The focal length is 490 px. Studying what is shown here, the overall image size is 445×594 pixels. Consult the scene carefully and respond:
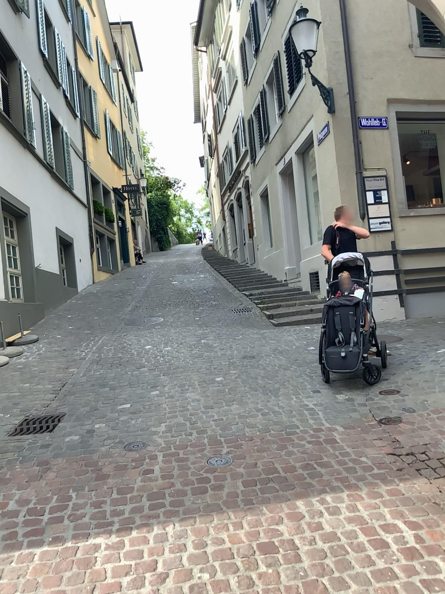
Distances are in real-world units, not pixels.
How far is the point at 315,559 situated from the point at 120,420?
92.8 inches

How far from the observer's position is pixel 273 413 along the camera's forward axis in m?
4.12

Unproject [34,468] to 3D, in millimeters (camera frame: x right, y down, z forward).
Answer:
(-1252, 1193, 3312)

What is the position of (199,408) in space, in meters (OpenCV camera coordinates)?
(-0.19, 1.03, 4.32)

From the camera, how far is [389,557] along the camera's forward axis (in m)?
2.21

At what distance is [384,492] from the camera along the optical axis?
9.16ft

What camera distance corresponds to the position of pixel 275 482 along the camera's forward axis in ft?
9.71

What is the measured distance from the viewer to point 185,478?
3084 mm

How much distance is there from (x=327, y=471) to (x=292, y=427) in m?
0.77

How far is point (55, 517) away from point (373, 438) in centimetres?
218

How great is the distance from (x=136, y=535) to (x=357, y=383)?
9.21 ft

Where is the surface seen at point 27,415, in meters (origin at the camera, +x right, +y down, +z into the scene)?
(-1.79, 1.15, 4.56)

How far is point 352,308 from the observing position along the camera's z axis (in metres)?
4.92

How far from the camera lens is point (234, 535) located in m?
2.45

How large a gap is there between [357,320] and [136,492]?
2.88 m

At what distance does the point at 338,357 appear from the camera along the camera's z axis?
15.5 feet

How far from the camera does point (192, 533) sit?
249 cm
